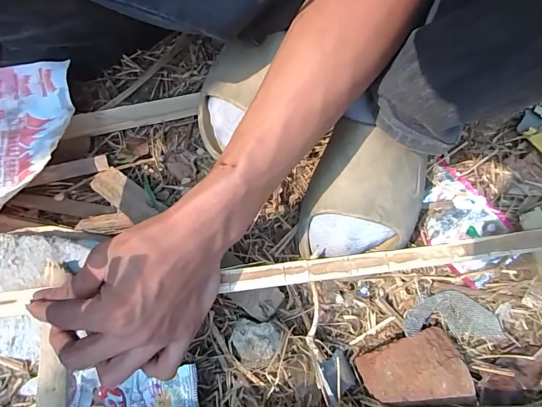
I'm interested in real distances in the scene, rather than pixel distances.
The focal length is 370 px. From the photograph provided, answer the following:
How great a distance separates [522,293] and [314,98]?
0.272 m

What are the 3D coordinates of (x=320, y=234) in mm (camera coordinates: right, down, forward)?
(47, 30, 345)

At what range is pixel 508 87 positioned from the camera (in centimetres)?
19.6

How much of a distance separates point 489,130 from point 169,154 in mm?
347

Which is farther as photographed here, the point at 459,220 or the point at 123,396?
the point at 459,220

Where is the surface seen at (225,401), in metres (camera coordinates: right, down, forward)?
(-0.040, 0.175, 0.316)

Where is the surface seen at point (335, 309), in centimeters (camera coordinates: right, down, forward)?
(6.3, 10.4, 35.4)

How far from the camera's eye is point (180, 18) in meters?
0.309

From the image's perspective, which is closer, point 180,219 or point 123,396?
point 180,219

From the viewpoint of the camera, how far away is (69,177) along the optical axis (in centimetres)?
40.6

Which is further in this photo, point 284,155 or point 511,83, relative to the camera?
point 284,155

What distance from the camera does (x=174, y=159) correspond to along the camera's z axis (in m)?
0.425

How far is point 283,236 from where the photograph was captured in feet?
1.242

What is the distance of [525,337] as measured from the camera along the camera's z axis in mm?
324

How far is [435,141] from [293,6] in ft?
0.601

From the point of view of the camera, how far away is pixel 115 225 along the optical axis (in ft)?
1.262

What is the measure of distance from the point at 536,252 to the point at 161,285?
31.6cm

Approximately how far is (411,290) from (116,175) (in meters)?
0.323

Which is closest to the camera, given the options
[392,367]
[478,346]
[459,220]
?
[392,367]

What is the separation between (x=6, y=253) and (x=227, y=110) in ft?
0.797

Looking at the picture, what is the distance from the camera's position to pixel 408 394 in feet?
0.933

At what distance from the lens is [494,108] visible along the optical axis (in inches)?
8.47

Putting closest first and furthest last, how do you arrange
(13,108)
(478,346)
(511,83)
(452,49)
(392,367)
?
(511,83) → (452,49) → (392,367) → (478,346) → (13,108)
